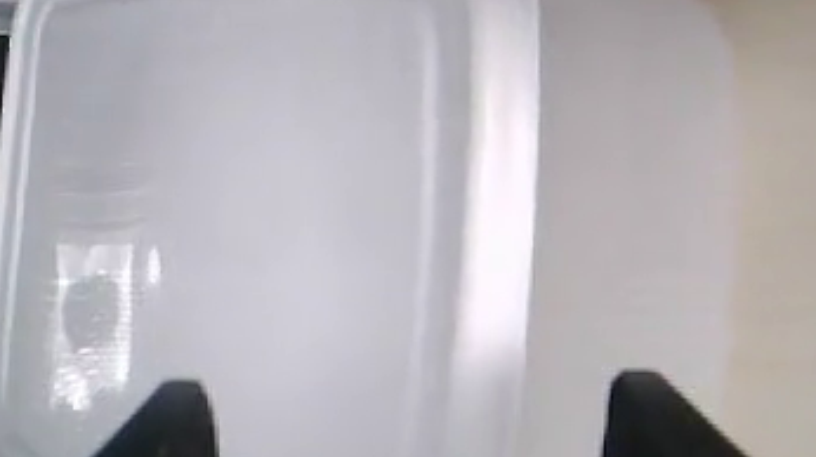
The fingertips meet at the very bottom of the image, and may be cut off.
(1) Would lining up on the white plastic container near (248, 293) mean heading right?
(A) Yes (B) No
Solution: B
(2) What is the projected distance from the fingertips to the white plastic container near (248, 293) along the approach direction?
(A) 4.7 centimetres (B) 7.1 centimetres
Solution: B
